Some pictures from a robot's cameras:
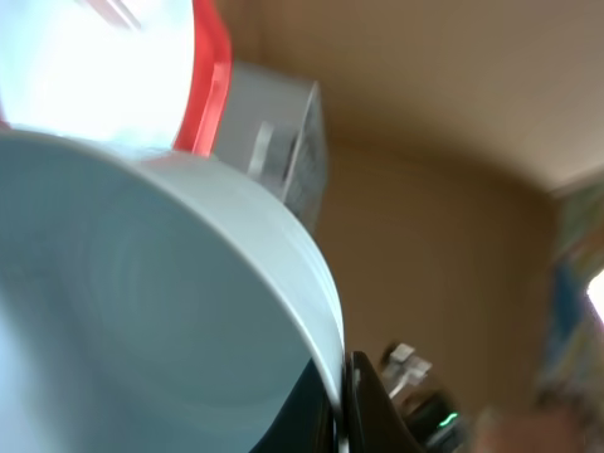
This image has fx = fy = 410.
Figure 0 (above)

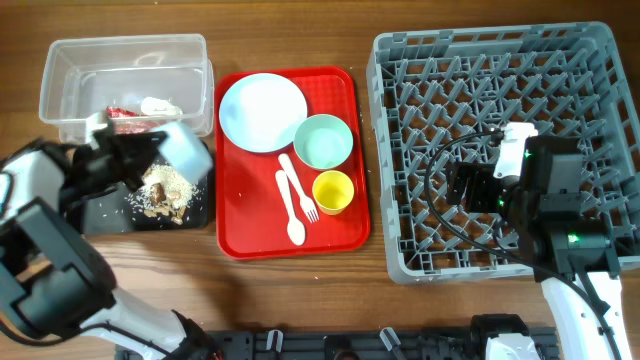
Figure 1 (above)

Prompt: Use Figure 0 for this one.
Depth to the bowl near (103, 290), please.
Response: 0.141 meters

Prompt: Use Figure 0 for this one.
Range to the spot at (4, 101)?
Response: 0.207 meters

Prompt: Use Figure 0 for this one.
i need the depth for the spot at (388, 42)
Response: 0.626 meters

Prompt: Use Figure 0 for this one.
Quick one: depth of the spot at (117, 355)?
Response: 0.148 meters

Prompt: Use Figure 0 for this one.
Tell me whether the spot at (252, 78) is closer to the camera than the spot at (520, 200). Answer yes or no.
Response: Yes

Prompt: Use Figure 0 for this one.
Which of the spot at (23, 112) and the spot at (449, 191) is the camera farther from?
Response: The spot at (449, 191)

